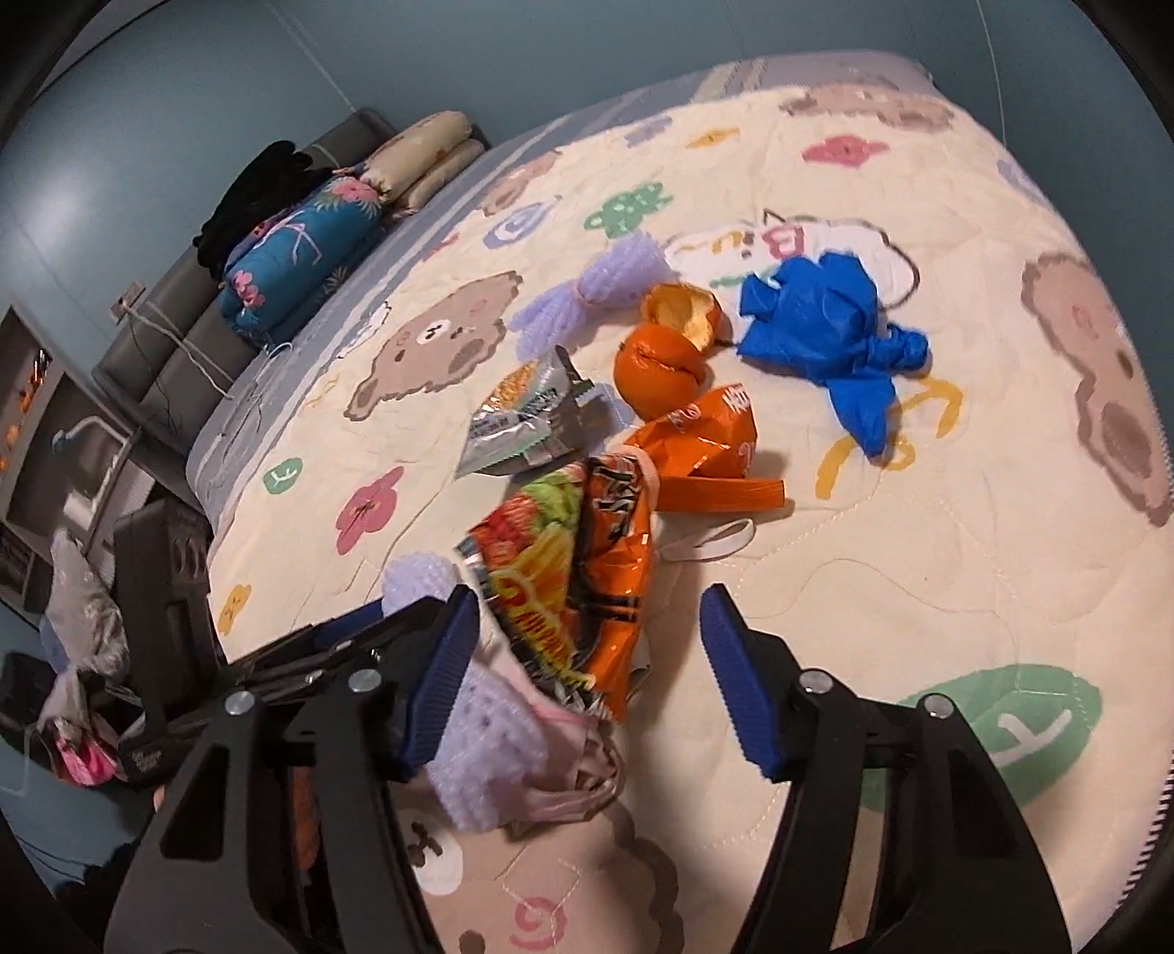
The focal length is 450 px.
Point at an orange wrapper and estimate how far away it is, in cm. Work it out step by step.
Location: (698, 448)
Endpoints: (682, 407), (723, 511)
Size in the image = sqrt((723 - 682)^2 + (511 - 407)^2) = 112 px
True size ≈ 4.2 cm
Depth = focal length * true size / size in the image = 450 * 4.2 / 112 = 16.9 cm
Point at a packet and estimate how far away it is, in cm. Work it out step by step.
Location: (560, 561)
Endpoints: (533, 681), (570, 464)
Size in the image = sqrt((570 - 533)^2 + (681 - 464)^2) = 220 px
True size ≈ 7.0 cm
Depth = focal length * true size / size in the image = 450 * 7.0 / 220 = 14.3 cm
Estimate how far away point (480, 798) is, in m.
0.11
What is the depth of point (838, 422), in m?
0.18
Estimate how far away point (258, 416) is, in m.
0.90
